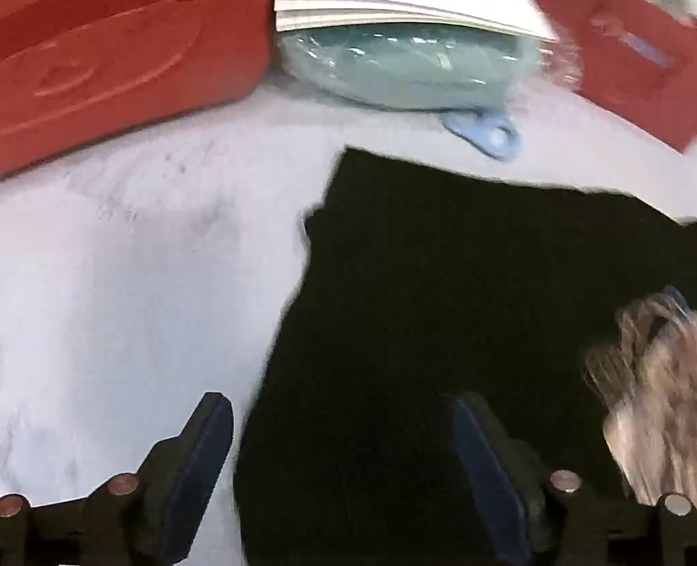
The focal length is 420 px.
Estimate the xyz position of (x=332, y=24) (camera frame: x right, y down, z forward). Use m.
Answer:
(-0.009, -0.162, 0.226)

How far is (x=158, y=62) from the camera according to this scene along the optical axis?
0.224m

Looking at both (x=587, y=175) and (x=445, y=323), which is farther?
(x=587, y=175)

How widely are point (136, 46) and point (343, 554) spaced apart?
1.022 ft

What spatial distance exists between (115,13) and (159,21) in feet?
0.096

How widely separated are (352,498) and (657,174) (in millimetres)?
425

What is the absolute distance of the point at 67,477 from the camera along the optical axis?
179 mm

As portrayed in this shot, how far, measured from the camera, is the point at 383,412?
209 mm

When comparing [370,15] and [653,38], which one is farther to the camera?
[653,38]

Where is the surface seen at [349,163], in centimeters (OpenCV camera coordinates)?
(0.1, -8.0, 27.2)

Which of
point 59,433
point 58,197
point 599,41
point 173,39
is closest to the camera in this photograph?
point 59,433

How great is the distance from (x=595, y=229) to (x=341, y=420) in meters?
0.229

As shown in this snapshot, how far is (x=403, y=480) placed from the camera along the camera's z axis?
19.5 cm

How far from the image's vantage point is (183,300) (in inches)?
9.16

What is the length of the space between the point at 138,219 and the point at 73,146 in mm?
107

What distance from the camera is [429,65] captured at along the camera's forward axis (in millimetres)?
266

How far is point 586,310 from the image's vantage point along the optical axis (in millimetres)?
248

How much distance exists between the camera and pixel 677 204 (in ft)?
1.087

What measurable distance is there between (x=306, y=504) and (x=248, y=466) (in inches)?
1.39

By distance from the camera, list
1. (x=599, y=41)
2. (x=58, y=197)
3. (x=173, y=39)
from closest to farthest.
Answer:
(x=173, y=39), (x=58, y=197), (x=599, y=41)

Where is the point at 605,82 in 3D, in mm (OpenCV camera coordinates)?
(271, -211, 343)

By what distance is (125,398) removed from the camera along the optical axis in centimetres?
20.5

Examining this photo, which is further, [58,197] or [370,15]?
[58,197]
